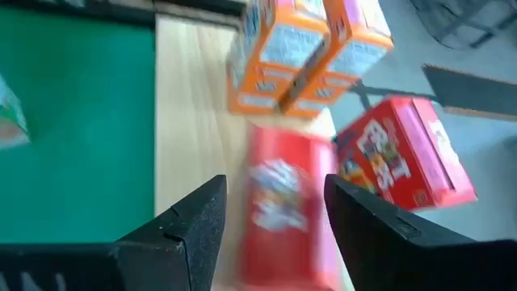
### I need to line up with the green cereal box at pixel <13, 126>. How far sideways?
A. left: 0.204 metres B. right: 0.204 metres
A.

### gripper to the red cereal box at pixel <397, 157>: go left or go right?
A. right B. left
A.

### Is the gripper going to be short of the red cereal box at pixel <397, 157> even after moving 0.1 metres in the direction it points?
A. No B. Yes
A.

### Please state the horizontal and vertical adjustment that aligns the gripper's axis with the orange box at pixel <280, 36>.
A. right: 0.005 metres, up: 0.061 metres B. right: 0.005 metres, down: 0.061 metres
A.

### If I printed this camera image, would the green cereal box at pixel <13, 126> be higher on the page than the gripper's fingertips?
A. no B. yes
B.

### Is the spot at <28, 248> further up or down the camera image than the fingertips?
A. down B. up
A.

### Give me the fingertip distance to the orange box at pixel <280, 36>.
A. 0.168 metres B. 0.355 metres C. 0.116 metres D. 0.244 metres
C.

